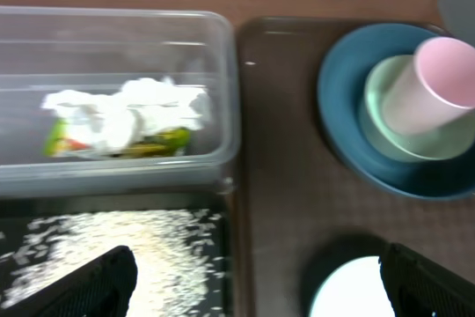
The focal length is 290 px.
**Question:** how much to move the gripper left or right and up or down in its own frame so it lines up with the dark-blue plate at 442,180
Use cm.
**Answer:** right: 19.3 centimetres / down: 7.6 centimetres

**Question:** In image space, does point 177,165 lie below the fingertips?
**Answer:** no

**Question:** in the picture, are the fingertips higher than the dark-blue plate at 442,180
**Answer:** no

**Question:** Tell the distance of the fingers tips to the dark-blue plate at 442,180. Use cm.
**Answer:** 27.7 centimetres

